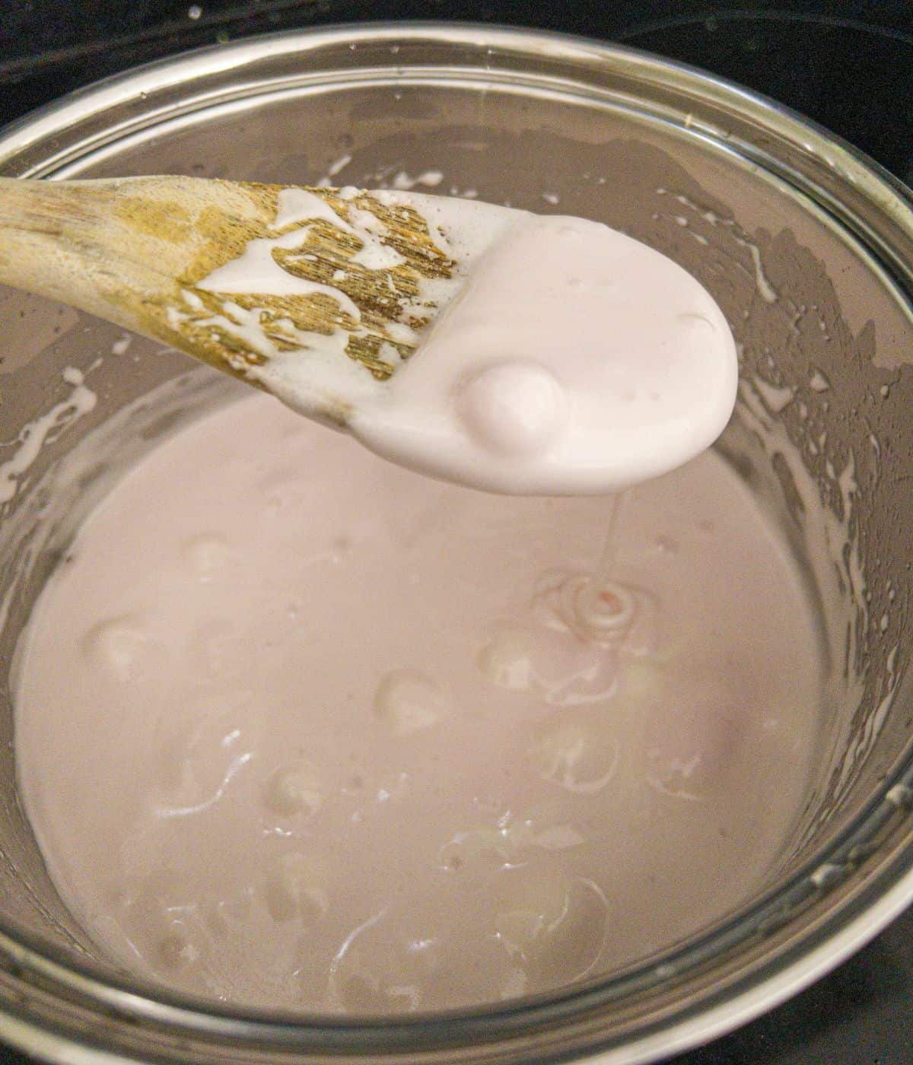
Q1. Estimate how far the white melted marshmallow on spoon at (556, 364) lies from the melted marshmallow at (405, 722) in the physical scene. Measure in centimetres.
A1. 8.5 cm

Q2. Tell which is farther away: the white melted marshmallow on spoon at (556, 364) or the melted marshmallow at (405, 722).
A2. the melted marshmallow

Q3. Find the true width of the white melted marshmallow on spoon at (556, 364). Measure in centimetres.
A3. 4.6 cm

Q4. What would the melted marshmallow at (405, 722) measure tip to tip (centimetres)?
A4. 15.7 cm

